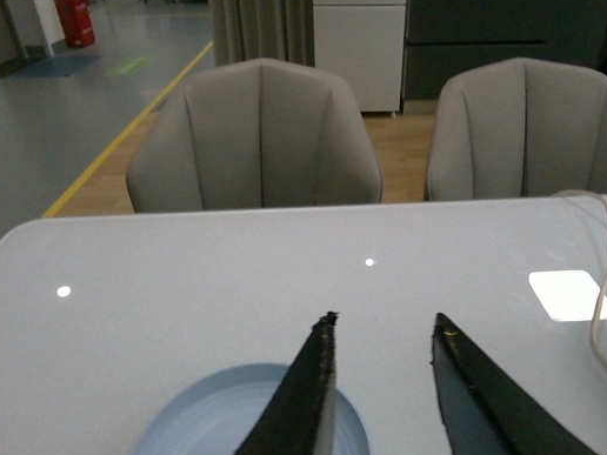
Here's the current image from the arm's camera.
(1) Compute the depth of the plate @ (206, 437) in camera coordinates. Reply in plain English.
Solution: I'd estimate 0.426 m.
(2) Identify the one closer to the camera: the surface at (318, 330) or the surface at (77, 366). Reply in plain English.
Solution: the surface at (318, 330)
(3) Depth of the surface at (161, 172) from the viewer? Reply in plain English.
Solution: 0.900 m from the camera.
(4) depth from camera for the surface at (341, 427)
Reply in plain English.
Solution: I'd say 0.418 m.
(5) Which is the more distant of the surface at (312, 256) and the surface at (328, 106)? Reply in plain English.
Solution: I'd go with the surface at (328, 106).
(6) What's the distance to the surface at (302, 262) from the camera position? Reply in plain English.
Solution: Looks like 0.651 m.
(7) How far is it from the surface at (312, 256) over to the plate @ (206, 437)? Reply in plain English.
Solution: Around 0.296 m, point to point.
